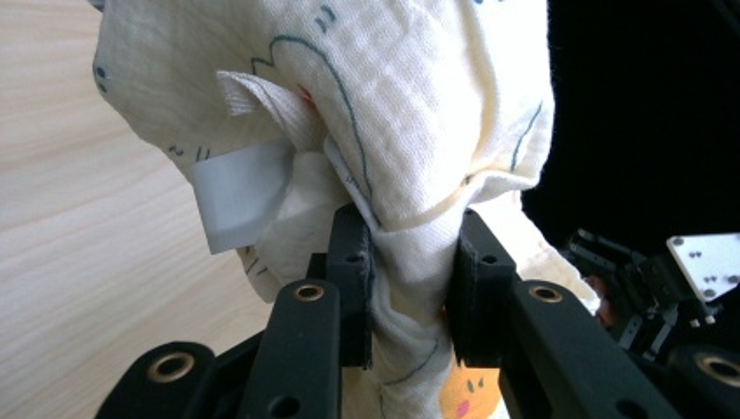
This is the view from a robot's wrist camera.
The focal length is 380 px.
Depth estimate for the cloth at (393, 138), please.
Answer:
0.082 m
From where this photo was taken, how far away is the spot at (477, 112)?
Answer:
0.087 m
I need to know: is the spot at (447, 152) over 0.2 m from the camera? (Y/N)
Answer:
N
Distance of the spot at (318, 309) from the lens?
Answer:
0.067 m
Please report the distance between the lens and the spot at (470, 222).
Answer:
0.093 m
